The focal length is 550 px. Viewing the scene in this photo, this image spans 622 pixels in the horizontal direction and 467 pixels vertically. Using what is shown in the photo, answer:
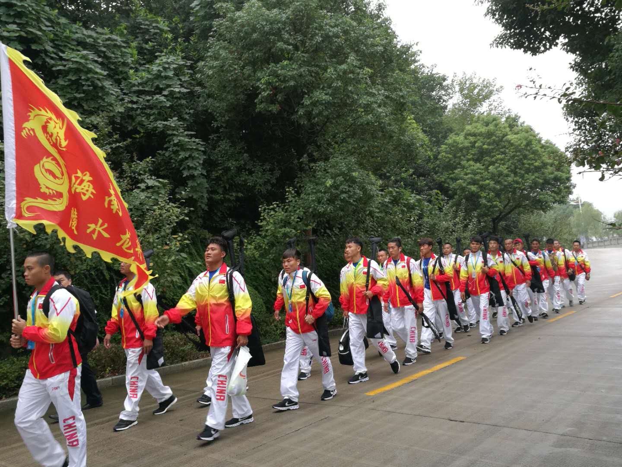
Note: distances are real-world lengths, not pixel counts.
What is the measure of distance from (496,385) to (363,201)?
8959 millimetres

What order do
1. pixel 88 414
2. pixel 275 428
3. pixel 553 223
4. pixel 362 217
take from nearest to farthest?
pixel 275 428, pixel 88 414, pixel 362 217, pixel 553 223

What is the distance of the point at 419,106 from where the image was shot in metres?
32.1

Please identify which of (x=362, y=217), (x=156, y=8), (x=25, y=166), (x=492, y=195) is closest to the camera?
(x=25, y=166)

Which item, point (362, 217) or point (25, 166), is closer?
point (25, 166)

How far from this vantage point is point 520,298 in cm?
1398

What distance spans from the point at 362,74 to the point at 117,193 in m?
11.4

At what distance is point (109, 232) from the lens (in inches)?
202

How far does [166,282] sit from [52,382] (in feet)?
20.4

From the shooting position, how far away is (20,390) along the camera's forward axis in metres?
4.72

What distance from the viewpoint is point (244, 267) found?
15.1 metres

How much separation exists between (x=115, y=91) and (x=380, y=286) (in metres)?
9.98

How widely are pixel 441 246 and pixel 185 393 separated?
20.1 feet

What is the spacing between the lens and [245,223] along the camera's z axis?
734 inches

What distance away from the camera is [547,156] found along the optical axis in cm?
2977

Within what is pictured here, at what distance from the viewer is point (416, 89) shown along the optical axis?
87.7ft

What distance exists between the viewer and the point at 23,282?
9.83 m

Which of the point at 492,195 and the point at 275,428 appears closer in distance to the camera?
the point at 275,428

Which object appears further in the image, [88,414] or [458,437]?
[88,414]

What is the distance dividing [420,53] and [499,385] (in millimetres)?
32301

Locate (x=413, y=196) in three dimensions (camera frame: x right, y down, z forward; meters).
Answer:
(3.82, -1.39, 20.59)

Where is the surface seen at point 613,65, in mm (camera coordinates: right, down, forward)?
(7397, -4098, 13531)

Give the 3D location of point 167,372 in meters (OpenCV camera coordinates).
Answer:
(-2.64, 2.55, 10.17)
